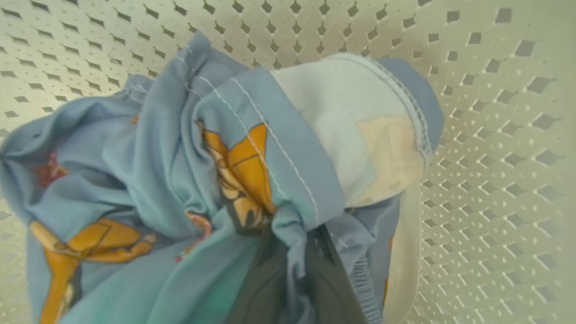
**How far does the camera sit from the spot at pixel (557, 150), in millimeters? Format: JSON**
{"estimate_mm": 168}

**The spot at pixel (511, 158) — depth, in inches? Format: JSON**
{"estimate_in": 6.8}

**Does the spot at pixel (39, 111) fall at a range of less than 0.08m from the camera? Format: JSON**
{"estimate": false}

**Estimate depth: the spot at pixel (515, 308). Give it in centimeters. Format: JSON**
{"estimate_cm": 18.1}

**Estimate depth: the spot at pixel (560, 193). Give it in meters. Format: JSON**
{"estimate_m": 0.173}

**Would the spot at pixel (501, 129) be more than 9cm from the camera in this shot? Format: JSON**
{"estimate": true}

